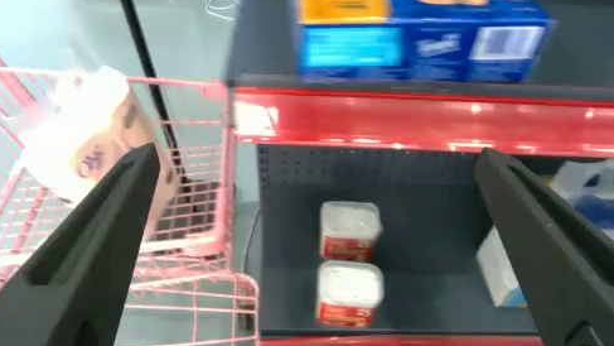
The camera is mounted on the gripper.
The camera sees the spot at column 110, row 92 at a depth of 52.0 cm.
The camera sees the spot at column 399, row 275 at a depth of 65.9 cm.
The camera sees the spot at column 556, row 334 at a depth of 9.0 cm.
